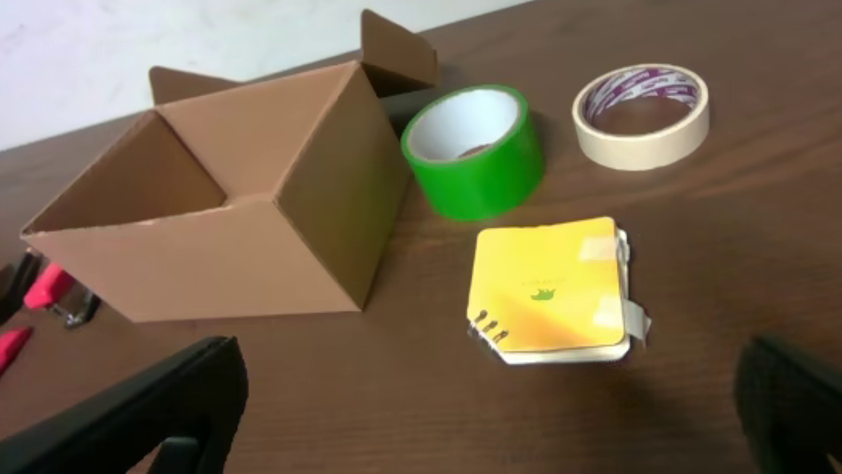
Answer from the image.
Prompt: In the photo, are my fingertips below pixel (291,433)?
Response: No.

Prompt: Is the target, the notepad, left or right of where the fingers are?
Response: Pretty sure it's right.

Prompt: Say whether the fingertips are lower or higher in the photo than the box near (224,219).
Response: In the photo, the fingertips appear lower than the box near (224,219).

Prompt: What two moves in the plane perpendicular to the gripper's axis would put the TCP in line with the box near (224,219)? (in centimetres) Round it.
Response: Move 14 cm to the left and 5 cm down.

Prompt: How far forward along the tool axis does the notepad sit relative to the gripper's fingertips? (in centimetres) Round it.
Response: About 14 cm along the axis.

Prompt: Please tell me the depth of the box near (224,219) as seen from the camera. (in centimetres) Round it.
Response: It's about 26 cm away.

